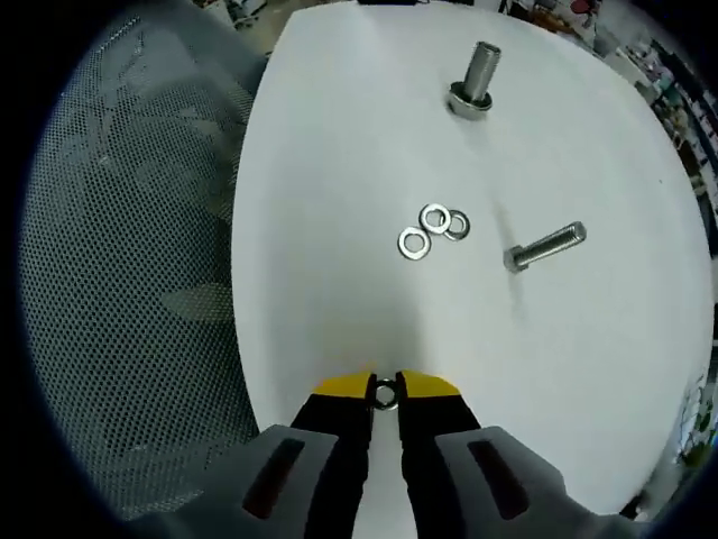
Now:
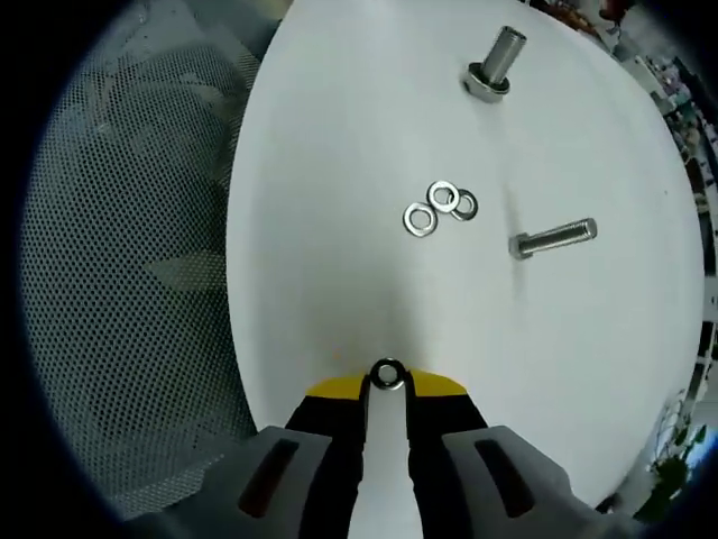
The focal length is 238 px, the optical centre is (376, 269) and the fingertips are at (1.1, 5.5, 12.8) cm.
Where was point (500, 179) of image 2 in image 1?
[490, 195]
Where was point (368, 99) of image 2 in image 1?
[357, 128]
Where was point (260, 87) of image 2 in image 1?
[255, 120]
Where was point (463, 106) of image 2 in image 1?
[449, 126]
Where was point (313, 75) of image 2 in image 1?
[304, 108]
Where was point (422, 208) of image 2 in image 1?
[415, 232]
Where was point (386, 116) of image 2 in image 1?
[375, 143]
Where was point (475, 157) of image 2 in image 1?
[463, 176]
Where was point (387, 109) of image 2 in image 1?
[376, 137]
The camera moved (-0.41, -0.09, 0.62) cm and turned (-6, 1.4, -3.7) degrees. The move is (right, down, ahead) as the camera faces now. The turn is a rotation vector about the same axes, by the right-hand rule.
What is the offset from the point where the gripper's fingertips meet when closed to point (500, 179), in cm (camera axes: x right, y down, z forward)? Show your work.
Same point in image 1: (490, 195)
Lens distortion: too large to triangulate
Depth by eye ≈ 13.3 cm
Right of the camera ≈ 8.2 cm
Down from the camera ≈ -5.9 cm
From the fingertips = (right, down, depth) - fingertips = (8.2, -5.9, 13.3) - (1.1, 5.5, 12.8) = (7.1, -11.4, 0.5) cm
Between the fingers? no
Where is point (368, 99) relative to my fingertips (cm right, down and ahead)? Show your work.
Same point in image 1: (357, 128)
Lens distortion: too large to triangulate
Depth by eye ≈ 13.5 cm
Right of the camera ≈ -0.5 cm
Down from the camera ≈ -11.9 cm
From the fingertips = (right, down, depth) - fingertips = (-0.5, -11.9, 13.5) - (1.1, 5.5, 12.8) = (-1.6, -17.4, 0.7) cm
Between the fingers? no
